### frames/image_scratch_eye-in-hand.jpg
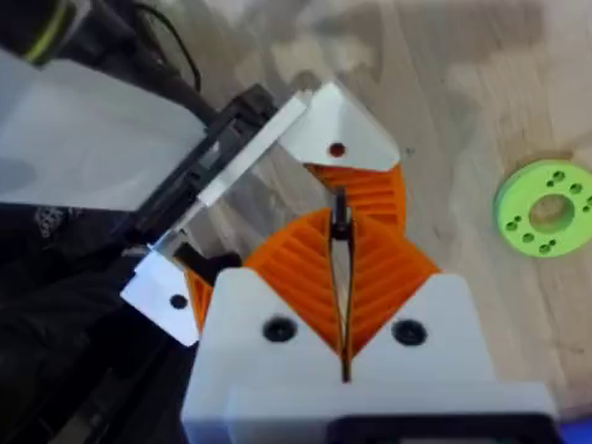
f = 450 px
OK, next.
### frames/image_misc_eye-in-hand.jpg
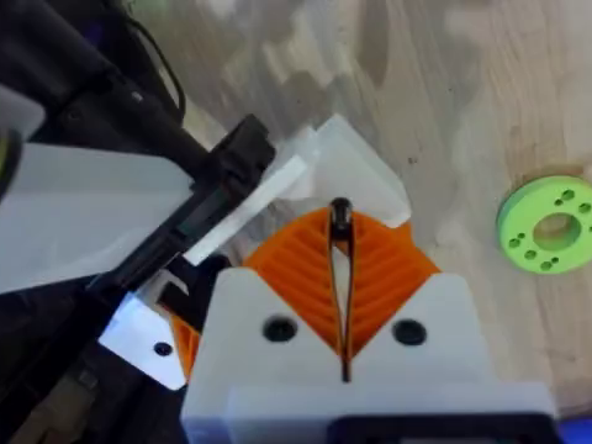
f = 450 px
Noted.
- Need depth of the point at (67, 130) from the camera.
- The point at (67, 130) is at a depth of 191 mm.
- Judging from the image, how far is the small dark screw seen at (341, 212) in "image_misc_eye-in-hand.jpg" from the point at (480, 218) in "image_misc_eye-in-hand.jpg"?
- The 3D distance between the small dark screw seen at (341, 212) in "image_misc_eye-in-hand.jpg" and the point at (480, 218) in "image_misc_eye-in-hand.jpg" comes to 237 mm.
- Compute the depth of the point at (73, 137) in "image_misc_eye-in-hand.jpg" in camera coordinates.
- The distance from the camera to the point at (73, 137) in "image_misc_eye-in-hand.jpg" comes out to 193 mm.
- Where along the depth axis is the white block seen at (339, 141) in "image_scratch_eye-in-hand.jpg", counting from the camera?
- The distance from the camera to the white block seen at (339, 141) in "image_scratch_eye-in-hand.jpg" comes out to 222 mm.
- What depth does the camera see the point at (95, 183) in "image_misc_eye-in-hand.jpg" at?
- The distance between the lens and the point at (95, 183) in "image_misc_eye-in-hand.jpg" is 151 mm.
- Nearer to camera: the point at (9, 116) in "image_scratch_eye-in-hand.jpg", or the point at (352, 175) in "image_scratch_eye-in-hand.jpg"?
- Depth-wise, of the point at (9, 116) in "image_scratch_eye-in-hand.jpg" and the point at (352, 175) in "image_scratch_eye-in-hand.jpg", the nearer is the point at (9, 116) in "image_scratch_eye-in-hand.jpg".
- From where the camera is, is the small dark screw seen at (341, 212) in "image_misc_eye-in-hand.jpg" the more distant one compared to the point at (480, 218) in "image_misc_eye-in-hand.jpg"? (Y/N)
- N
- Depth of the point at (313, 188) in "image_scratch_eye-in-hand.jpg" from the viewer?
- The depth of the point at (313, 188) in "image_scratch_eye-in-hand.jpg" is 425 mm.
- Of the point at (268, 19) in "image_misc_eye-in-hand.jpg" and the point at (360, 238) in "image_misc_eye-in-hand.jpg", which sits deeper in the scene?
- Given the point at (268, 19) in "image_misc_eye-in-hand.jpg" and the point at (360, 238) in "image_misc_eye-in-hand.jpg", the farther one from the lens is the point at (268, 19) in "image_misc_eye-in-hand.jpg".
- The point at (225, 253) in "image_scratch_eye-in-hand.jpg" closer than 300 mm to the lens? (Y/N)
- N
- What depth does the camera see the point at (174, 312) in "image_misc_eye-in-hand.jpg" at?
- The camera sees the point at (174, 312) in "image_misc_eye-in-hand.jpg" at a depth of 248 mm.
